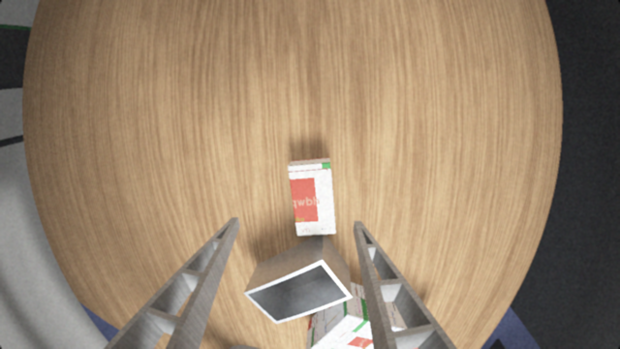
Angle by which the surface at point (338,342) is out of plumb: 90°
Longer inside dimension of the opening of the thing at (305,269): 6.9 cm
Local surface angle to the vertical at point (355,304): 0°
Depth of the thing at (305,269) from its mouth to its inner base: 3.8 cm
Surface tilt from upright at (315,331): 0°
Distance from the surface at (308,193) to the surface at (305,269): 5.2 cm
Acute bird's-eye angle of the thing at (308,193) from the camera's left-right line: 84°
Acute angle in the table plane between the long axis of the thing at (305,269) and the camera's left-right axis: 33°
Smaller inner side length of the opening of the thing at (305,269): 3.8 cm
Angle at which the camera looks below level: 75°
